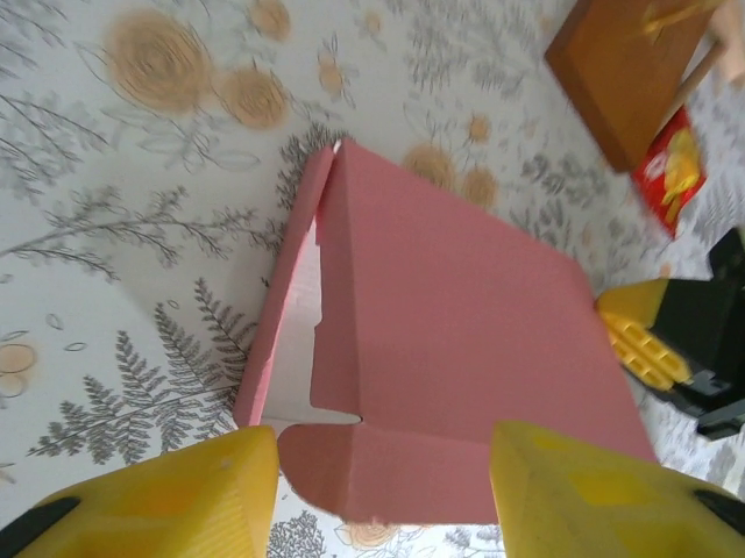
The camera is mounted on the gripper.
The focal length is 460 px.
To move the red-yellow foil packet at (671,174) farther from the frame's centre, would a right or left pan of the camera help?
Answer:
left
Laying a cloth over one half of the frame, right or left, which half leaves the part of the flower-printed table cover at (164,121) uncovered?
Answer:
right
